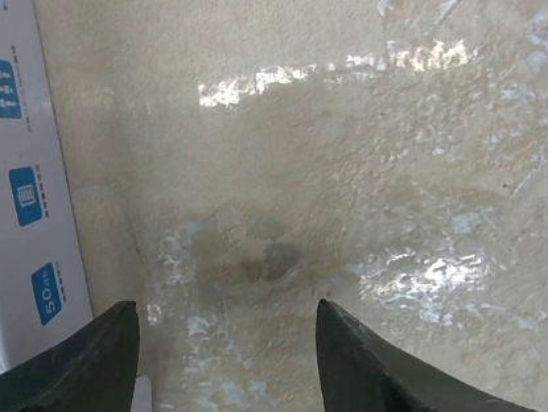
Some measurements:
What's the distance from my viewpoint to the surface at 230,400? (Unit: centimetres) 19 centimetres
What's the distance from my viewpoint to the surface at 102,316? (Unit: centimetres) 12 centimetres
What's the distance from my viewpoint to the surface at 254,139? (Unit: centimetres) 17 centimetres
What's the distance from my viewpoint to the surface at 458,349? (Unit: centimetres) 18 centimetres
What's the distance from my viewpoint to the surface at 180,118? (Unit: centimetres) 17 centimetres
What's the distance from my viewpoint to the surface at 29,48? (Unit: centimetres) 16 centimetres
